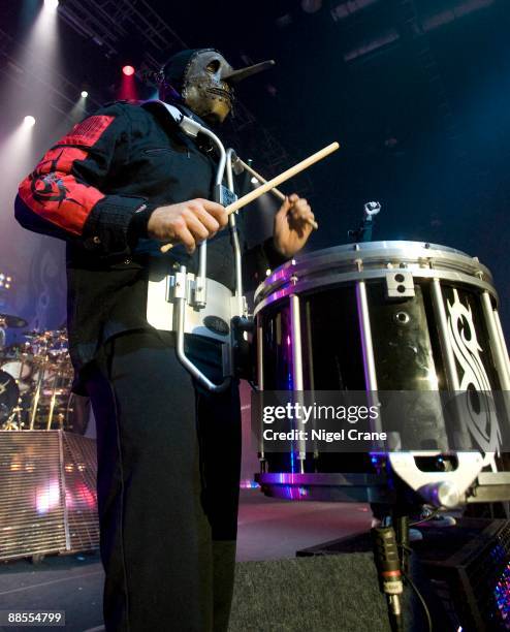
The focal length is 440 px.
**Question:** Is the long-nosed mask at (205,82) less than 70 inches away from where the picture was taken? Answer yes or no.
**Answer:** Yes

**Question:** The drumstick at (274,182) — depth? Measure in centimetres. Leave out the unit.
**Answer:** 93.9

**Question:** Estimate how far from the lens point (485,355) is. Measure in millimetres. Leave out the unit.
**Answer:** 980

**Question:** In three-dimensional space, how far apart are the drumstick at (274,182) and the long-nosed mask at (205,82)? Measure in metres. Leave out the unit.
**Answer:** 0.465

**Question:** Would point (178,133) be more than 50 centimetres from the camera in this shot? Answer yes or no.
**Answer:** Yes

